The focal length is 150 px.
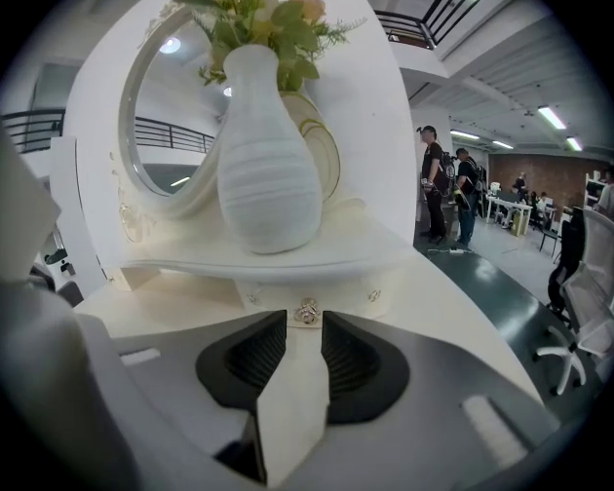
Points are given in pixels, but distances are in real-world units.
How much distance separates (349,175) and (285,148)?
0.15 m

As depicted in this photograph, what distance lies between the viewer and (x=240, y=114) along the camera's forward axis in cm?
9.8

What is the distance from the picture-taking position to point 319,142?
203 millimetres

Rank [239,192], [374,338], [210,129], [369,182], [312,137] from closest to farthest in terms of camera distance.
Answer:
[374,338] < [239,192] < [312,137] < [369,182] < [210,129]

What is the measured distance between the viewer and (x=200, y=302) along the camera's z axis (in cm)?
22.1

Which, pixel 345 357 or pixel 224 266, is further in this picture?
pixel 224 266

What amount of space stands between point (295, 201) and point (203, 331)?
0.380 feet

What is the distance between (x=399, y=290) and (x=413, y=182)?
197mm

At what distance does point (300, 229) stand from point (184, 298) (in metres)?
0.28

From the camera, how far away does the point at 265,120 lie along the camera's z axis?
0.10 metres

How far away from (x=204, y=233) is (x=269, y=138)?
0.25 metres

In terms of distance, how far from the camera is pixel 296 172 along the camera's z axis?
0.12 meters

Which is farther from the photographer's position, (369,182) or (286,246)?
(369,182)

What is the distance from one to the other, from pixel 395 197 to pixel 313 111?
0.664 ft

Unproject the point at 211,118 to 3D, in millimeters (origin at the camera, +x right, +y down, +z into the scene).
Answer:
(-2601, -3479, 2828)

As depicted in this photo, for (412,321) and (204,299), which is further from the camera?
(204,299)

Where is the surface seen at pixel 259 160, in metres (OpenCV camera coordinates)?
(-0.039, -0.070, 0.108)

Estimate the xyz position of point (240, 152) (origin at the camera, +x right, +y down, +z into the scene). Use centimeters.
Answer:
(-5.7, -8.0, 10.8)

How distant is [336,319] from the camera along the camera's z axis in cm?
9.1

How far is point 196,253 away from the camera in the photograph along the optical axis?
174 millimetres

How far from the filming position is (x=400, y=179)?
228mm

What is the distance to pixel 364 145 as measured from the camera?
0.681 feet

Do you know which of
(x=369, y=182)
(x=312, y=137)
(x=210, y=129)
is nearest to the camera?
(x=312, y=137)
